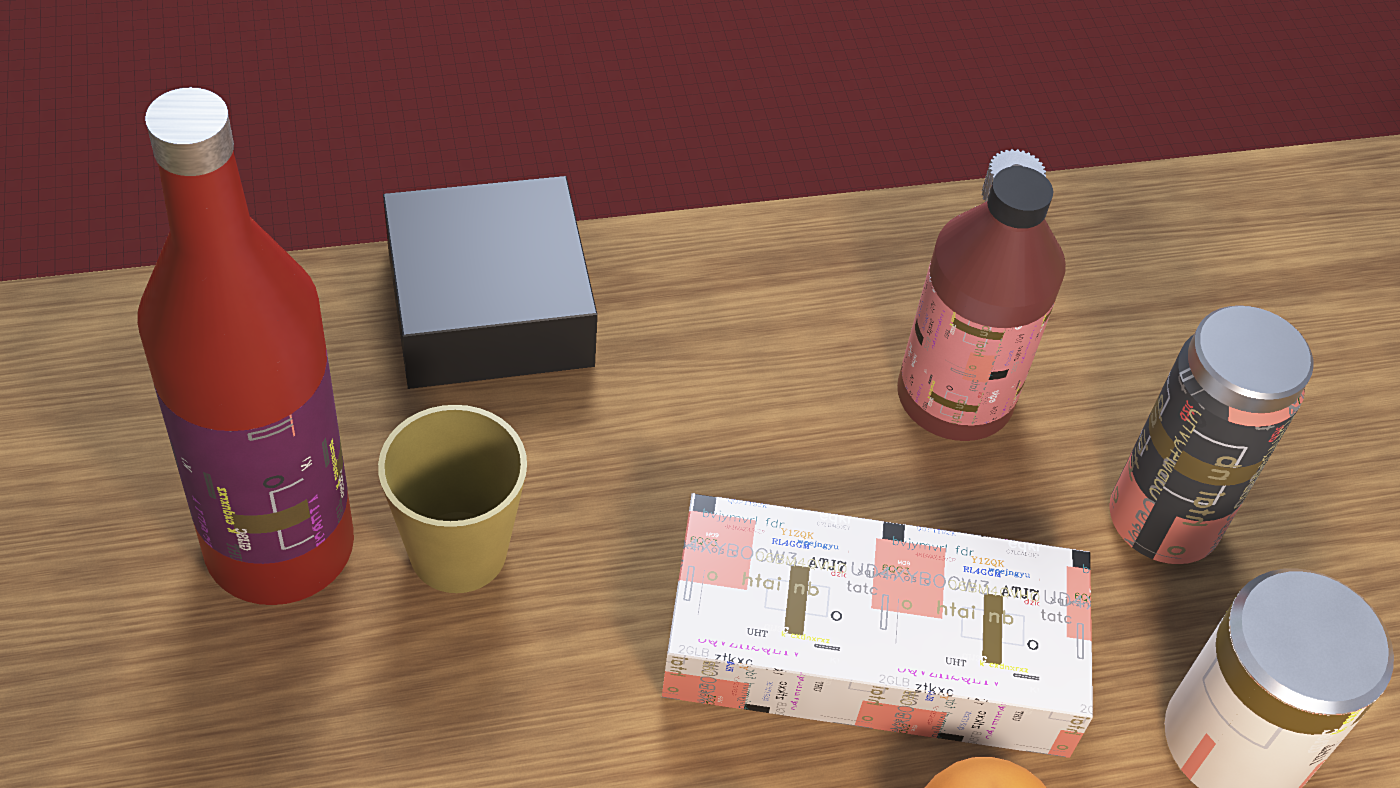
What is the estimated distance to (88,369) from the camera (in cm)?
95.0

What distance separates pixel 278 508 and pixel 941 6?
1.854 metres

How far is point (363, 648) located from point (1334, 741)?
1.513 ft

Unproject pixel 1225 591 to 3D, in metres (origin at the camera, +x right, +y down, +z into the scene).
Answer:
(0.278, 0.104, 0.921)

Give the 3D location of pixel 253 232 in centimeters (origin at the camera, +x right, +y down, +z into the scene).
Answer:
(-18.2, -6.6, 70.8)

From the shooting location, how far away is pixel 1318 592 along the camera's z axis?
79.4 cm

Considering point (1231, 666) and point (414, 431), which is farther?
point (414, 431)

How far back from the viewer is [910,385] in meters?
0.960

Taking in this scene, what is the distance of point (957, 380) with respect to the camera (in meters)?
0.926

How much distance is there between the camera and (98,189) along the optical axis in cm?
214.4

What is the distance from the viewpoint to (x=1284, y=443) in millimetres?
984

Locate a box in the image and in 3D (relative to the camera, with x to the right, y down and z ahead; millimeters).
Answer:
(882,626), at (88, 112, 840)

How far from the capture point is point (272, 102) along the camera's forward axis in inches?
88.86

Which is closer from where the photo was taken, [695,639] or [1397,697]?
[695,639]

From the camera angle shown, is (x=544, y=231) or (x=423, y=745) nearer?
(x=423, y=745)

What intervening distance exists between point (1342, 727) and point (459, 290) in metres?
0.493

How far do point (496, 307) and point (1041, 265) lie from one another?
0.288 meters

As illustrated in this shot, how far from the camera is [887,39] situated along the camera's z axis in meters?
2.423
